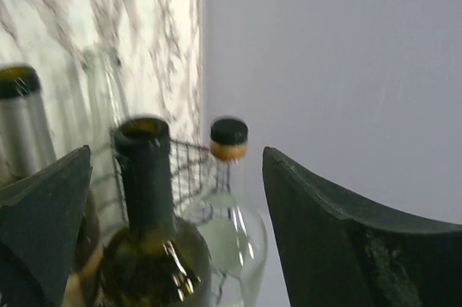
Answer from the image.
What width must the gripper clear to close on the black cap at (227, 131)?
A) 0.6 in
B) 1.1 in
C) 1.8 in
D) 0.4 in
B)

